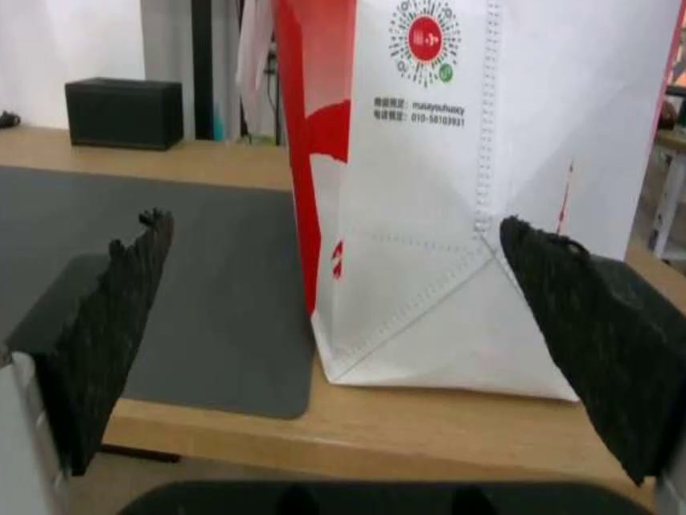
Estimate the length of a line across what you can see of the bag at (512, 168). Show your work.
Physical size ≈ 22.9 cm
Opposite edges: (301, 168), (645, 168)
Size in pixels = 645 - 301 = 344 px
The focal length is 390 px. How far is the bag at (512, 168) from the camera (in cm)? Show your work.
Depth = focal length · physical size / size in pixels = 390 · 22.9 / 344 = 26.0 cm
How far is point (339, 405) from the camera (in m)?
0.294
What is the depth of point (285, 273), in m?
0.444
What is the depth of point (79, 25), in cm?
86.9
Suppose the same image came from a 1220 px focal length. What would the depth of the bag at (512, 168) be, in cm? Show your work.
Depth = focal length · physical size / size in pixels = 1220 · 22.9 / 344 = 81.2 cm
